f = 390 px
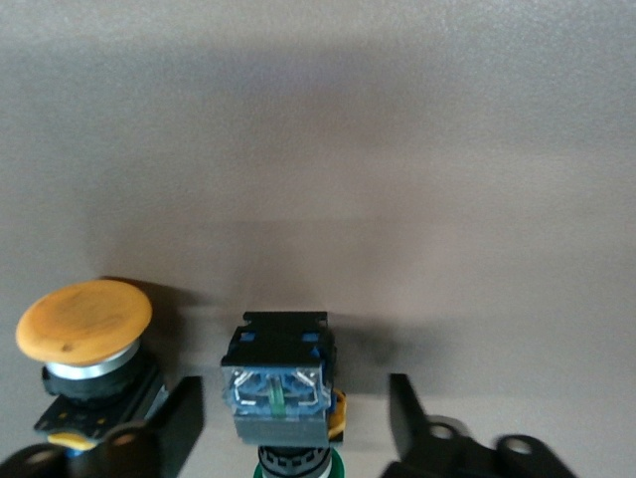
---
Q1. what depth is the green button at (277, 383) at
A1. 12.4 cm

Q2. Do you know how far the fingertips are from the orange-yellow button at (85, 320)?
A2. 8.6 cm

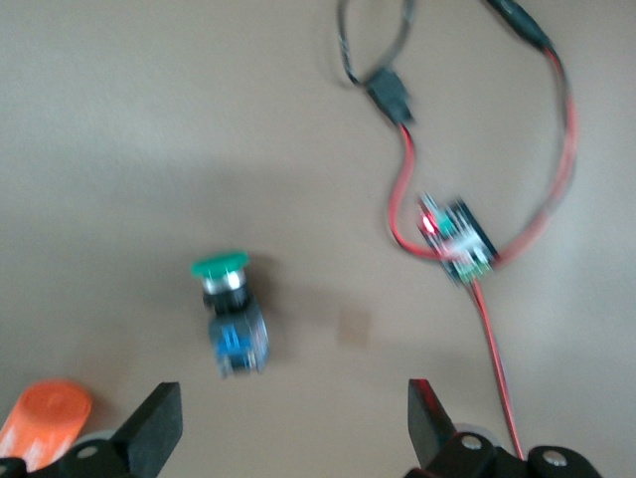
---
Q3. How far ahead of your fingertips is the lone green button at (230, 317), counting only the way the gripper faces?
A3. 9.0 cm

